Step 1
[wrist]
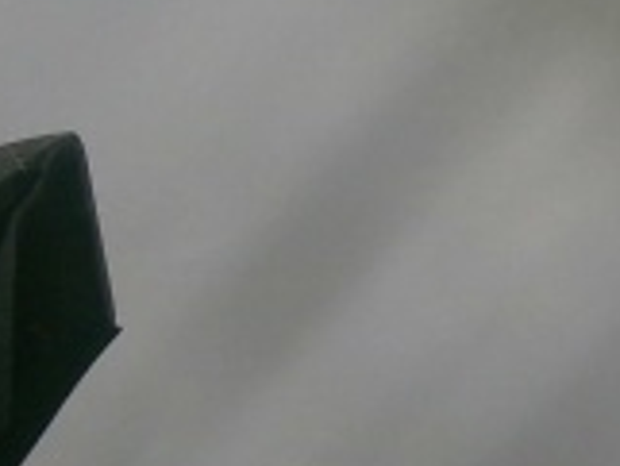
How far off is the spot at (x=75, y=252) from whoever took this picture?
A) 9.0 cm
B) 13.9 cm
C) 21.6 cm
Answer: A) 9.0 cm
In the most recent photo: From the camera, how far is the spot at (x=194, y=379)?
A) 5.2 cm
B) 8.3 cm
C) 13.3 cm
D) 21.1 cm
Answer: D) 21.1 cm
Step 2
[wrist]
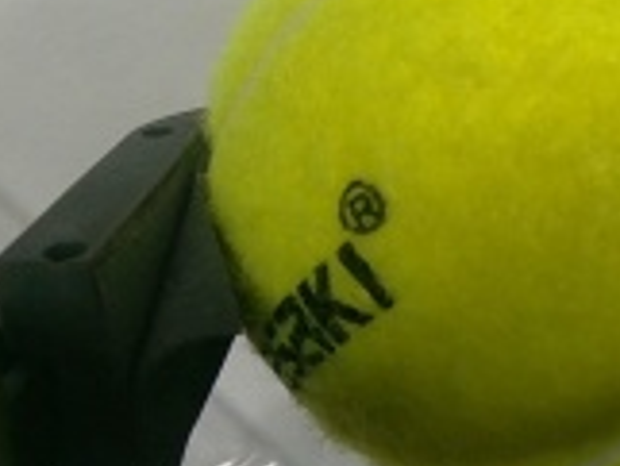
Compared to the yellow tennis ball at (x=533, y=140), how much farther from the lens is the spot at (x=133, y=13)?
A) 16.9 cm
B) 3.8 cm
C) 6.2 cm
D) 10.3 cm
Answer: D) 10.3 cm
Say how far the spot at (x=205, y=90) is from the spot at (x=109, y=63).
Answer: 1.9 cm.
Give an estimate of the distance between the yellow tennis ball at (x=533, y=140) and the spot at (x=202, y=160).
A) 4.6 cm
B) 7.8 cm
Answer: A) 4.6 cm
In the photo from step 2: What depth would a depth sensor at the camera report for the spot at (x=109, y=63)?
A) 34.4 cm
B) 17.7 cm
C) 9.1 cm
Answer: B) 17.7 cm
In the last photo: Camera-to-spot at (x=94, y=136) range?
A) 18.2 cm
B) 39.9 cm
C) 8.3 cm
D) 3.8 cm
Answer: A) 18.2 cm
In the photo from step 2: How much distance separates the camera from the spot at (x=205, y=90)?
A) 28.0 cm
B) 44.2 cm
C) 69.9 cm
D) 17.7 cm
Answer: D) 17.7 cm
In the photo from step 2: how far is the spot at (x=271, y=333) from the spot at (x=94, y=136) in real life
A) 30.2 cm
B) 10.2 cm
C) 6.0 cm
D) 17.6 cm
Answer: B) 10.2 cm
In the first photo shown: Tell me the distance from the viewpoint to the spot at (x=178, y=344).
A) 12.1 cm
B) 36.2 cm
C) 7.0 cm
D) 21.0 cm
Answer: D) 21.0 cm
